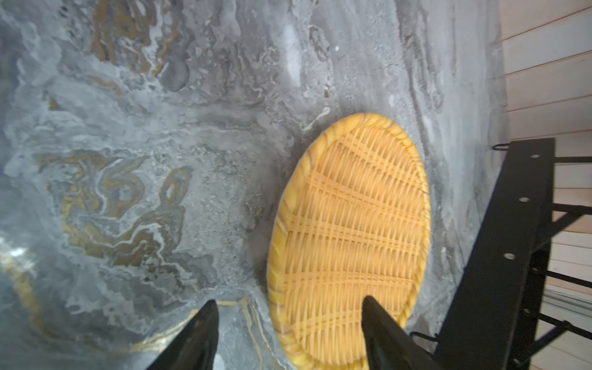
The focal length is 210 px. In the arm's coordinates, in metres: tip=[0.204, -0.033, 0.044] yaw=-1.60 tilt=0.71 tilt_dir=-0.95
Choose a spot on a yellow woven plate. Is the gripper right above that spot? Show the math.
Yellow woven plate: pixel (350, 238)
Where the gripper would land: (267, 292)
Error right in the image ≈ 0.074 m
Error up in the image ≈ 0.013 m
Image right, in the arm's axes = (cos(yaw), sin(yaw)) = (cos(-1.60), sin(-1.60)) = (-0.029, -1.000)
Image up, in the arm's axes = (-sin(yaw), cos(yaw)) = (1.000, -0.029)
Move = error right × image right + error up × image up = 0.074 × (-0.029, -1.000) + 0.013 × (1.000, -0.029) = (0.011, -0.074) m
New position = tip + move = (0.204, -0.033) + (0.011, -0.074) = (0.215, -0.107) m
Distance to move = √(0.011² + (-0.074)²) = 0.075 m
Lined up (within 0.02 m)? 0.075 ≥ 0.02, so no
